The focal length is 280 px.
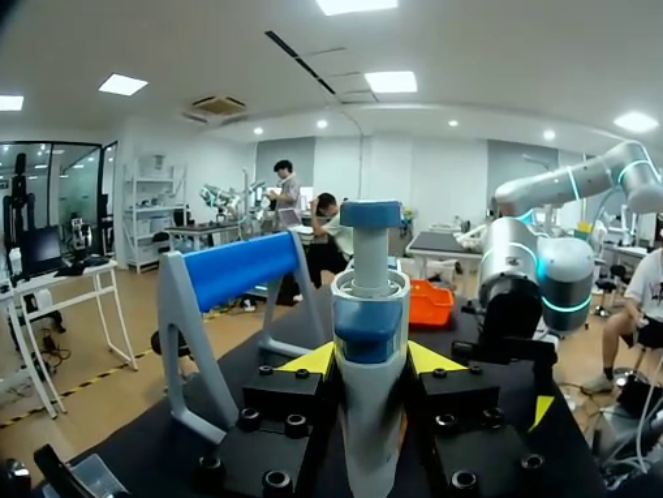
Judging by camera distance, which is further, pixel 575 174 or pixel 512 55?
pixel 512 55

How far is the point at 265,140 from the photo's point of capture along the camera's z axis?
619.4 cm

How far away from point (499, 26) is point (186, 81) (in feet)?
11.295

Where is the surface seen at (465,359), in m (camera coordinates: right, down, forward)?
(0.155, 0.133, 0.282)

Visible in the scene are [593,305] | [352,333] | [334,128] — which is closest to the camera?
[352,333]

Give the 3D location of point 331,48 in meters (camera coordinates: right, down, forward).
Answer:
(-0.071, -1.978, 2.229)

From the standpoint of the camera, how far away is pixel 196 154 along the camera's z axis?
4.870m

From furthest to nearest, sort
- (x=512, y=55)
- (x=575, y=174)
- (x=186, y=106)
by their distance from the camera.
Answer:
(x=186, y=106), (x=512, y=55), (x=575, y=174)

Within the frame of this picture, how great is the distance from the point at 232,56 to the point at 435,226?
145.01 inches

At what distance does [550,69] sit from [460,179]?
3266 millimetres

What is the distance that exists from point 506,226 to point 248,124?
514.5 centimetres

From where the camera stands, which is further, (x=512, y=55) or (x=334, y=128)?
(x=334, y=128)

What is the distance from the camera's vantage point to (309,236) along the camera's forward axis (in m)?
2.727

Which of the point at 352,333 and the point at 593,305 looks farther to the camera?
the point at 593,305

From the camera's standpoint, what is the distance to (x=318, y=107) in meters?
3.953

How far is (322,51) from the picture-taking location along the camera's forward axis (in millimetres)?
2286

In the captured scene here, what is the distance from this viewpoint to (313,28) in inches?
72.54

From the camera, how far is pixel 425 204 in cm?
517.4

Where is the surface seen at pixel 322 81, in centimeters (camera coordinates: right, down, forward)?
(-17.9, -211.6, 305.6)

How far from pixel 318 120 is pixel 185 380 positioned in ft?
14.702

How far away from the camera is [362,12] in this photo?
1.581 m

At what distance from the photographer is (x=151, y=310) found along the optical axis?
7.865 feet

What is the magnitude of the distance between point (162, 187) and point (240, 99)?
2.088 metres
